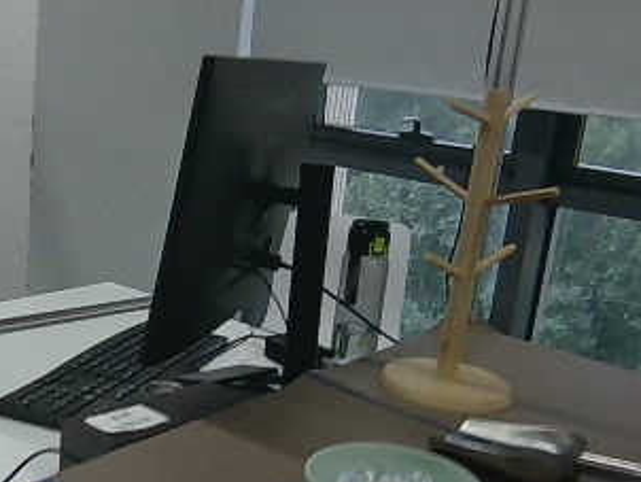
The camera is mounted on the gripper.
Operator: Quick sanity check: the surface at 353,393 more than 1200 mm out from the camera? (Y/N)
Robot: N
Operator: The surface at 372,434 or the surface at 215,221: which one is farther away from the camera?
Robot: The surface at 215,221, by depth.
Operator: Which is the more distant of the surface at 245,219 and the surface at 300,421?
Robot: The surface at 245,219 is further away.
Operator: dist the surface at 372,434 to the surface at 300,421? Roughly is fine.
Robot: 64 mm or so.
